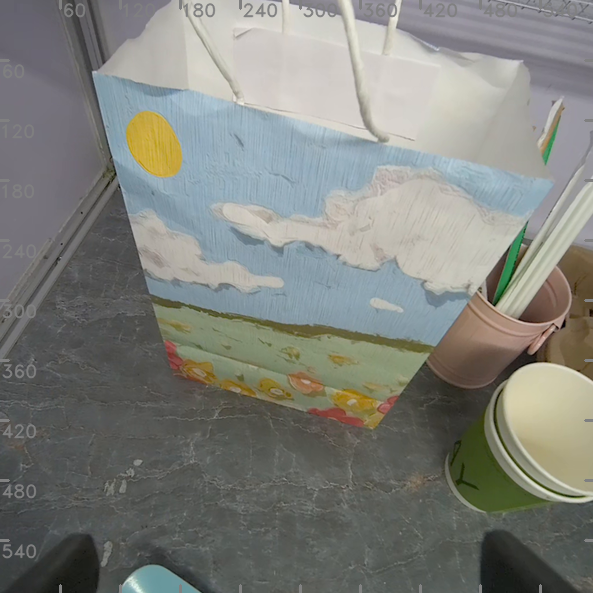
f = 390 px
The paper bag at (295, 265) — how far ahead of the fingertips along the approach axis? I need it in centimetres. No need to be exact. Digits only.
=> 16
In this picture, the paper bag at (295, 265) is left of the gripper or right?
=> right
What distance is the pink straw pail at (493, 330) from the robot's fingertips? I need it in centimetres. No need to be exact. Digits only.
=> 32
